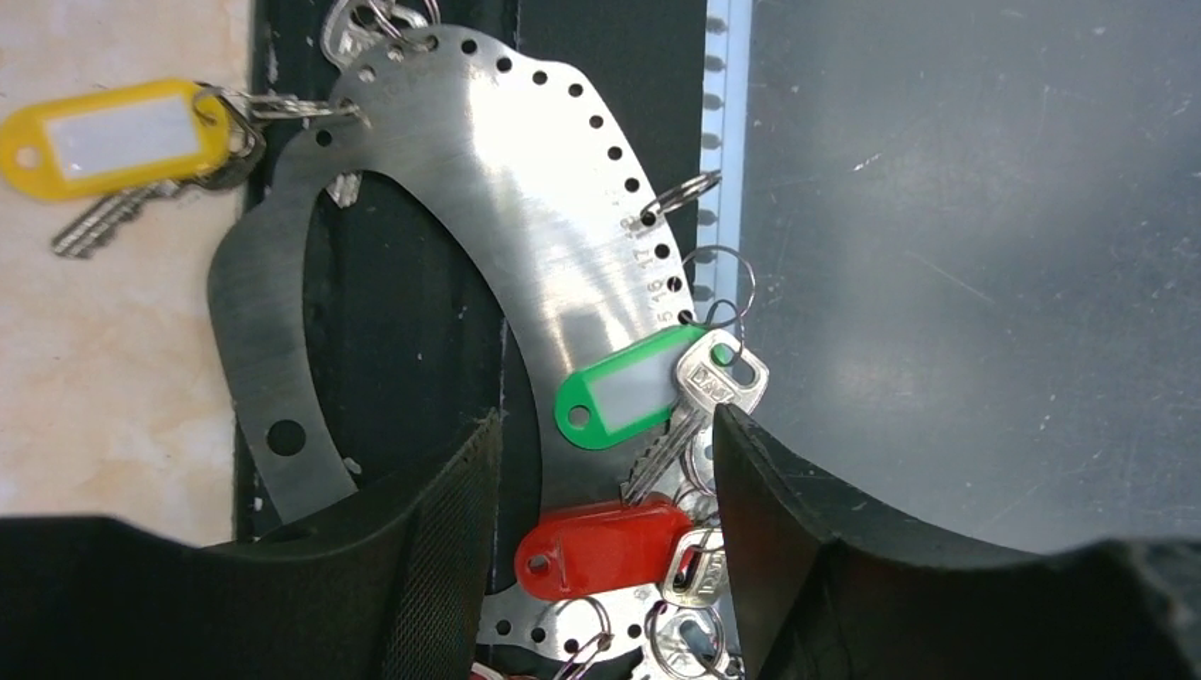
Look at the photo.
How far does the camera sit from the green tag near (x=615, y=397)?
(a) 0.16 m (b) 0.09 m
a
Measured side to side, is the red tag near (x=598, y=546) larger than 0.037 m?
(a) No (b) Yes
a
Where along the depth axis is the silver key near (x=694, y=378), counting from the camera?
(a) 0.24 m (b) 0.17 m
b
